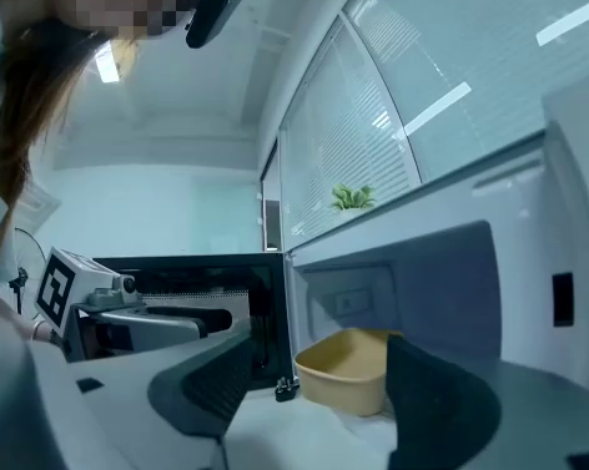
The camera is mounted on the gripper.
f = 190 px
How far are the spot at (273, 241) and the spot at (256, 203) from each other? -> A string stretched from the spot at (273, 241) to the spot at (256, 203) would measure 0.53 m.
the spot at (273, 241) or the spot at (388, 130) nearer to camera -> Between the spot at (273, 241) and the spot at (388, 130), the lens is nearest to the spot at (388, 130).
Is the spot at (256, 203) more in the foreground than the spot at (316, 248)? -> no
How far from the camera would you say the spot at (336, 160) is? -> The camera sees the spot at (336, 160) at a depth of 0.76 m.
At what distance from the camera does the spot at (195, 135) appear? -> The spot at (195, 135) has a depth from the camera of 2.36 m.
